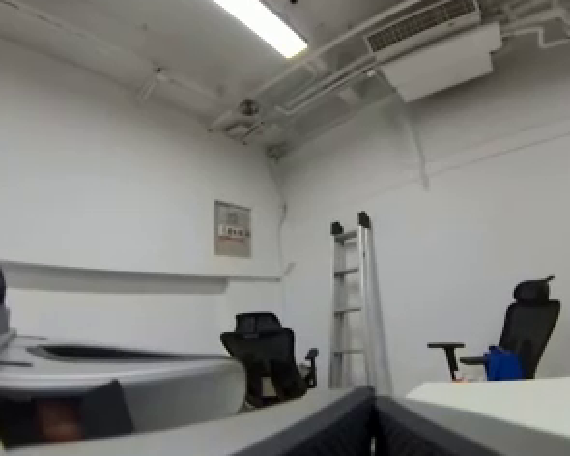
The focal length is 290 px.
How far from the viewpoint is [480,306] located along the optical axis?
6.224 ft

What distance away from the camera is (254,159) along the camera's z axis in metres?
3.530

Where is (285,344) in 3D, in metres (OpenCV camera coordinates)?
(-0.025, 0.796, 1.938)

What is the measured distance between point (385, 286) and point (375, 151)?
1392 mm

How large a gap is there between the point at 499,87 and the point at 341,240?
2.140 meters

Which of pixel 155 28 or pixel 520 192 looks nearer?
pixel 520 192

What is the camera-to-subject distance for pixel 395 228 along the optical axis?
2562 millimetres

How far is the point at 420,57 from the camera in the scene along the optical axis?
1946mm

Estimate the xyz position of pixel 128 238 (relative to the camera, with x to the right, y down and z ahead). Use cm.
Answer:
(-127.5, 7.5, 237.7)

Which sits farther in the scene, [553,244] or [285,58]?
[285,58]

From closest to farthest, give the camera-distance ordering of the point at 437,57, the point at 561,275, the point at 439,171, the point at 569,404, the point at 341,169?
the point at 569,404, the point at 561,275, the point at 437,57, the point at 439,171, the point at 341,169

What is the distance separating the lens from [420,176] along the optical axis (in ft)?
8.076

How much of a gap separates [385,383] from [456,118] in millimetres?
2608

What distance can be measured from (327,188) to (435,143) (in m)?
1.263

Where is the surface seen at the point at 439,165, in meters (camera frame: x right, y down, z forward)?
(1.365, -0.597, 2.346)

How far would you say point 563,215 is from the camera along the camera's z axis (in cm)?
153.3

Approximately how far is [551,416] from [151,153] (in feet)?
10.125

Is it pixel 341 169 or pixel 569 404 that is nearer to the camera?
pixel 569 404

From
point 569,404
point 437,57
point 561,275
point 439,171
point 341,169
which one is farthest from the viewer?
point 341,169

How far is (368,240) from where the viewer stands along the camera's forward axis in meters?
2.648

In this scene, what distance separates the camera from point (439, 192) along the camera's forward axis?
7.575ft

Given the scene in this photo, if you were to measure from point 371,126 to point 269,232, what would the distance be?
1.654 meters

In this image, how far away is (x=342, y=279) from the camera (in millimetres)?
2772
